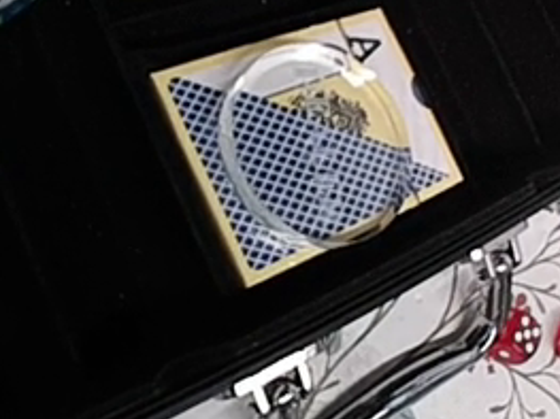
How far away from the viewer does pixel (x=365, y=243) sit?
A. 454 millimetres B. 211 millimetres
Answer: B. 211 millimetres
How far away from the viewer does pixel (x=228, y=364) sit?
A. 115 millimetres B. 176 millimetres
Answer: B. 176 millimetres
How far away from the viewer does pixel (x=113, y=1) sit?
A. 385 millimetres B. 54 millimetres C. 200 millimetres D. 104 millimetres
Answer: C. 200 millimetres
